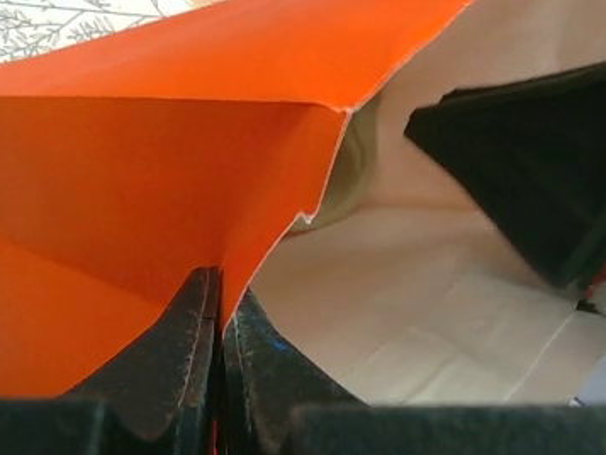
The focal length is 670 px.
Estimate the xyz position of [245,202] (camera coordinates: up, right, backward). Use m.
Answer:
(0.005, -0.011, -0.128)

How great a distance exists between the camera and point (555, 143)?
0.199m

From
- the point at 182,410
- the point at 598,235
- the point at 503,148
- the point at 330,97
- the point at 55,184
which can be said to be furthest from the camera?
the point at 503,148

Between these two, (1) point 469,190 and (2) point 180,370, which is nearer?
(2) point 180,370

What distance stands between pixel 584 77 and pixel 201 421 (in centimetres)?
15.6

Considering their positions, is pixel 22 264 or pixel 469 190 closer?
pixel 22 264

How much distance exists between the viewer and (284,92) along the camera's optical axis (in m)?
0.120

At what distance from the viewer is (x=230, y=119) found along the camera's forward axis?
12.6 centimetres

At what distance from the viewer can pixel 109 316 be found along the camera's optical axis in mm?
168

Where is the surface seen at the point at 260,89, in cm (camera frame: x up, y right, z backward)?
(2.6, -0.8, -12.4)

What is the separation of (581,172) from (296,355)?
13.1 centimetres

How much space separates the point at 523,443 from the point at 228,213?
0.103 meters

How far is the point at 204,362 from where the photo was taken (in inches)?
3.65

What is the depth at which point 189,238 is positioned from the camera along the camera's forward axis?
0.467 ft

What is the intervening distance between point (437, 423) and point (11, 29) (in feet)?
1.153

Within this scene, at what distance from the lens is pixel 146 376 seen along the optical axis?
85mm

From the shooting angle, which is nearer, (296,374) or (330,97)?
(296,374)

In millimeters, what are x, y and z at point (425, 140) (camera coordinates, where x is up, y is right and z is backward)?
(30, 42, -235)

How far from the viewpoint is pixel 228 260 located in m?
0.134

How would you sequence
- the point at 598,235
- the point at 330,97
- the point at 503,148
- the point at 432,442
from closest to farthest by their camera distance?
1. the point at 432,442
2. the point at 330,97
3. the point at 598,235
4. the point at 503,148

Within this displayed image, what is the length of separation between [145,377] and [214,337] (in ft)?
0.071

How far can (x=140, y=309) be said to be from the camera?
0.521ft
